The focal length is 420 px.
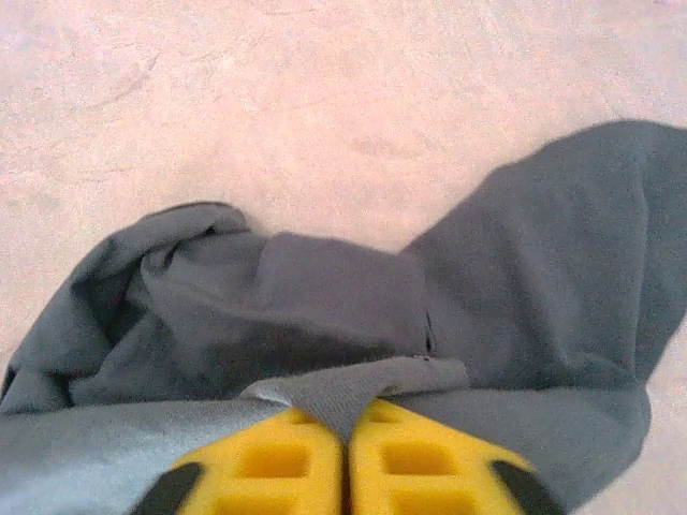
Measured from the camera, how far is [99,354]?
0.23 m

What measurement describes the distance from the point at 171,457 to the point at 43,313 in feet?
0.47

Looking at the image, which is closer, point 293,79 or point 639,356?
point 639,356

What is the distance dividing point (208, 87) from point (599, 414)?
0.30 metres

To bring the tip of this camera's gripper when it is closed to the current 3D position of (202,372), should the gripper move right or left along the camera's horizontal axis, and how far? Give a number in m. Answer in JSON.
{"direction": "left", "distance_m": 0.072}

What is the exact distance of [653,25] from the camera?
239mm

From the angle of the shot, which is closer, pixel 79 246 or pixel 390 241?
pixel 390 241

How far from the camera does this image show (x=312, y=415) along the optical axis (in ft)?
0.26

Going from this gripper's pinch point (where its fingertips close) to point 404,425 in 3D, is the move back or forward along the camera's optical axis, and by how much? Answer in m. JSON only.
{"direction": "back", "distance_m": 0.018}

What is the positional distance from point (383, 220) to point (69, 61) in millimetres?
259

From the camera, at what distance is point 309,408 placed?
0.08 meters

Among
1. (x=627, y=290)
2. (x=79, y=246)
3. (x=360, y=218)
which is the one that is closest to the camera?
(x=627, y=290)

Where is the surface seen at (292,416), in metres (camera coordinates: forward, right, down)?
(0.079, -0.009, 0.030)

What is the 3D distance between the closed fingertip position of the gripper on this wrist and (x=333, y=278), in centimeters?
13.9

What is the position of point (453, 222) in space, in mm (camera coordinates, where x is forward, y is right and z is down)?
(238, 65, -21)

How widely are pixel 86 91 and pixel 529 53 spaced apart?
0.983 ft

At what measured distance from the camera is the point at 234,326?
8.45 inches

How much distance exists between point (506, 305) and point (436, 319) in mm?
37

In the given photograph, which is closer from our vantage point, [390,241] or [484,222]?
[484,222]

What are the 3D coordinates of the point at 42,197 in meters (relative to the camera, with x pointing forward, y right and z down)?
(0.299, -0.212, -0.044)

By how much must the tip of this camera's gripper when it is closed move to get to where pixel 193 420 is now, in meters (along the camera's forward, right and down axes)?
(0.028, -0.043, 0.011)

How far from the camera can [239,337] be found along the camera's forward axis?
0.21 metres

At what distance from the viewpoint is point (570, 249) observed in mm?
220

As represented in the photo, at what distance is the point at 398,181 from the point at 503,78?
3.45 inches

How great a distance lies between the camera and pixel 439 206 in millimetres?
252

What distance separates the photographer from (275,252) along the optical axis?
0.770 feet

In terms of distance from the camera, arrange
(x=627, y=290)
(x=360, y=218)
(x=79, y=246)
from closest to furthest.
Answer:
(x=627, y=290) → (x=360, y=218) → (x=79, y=246)
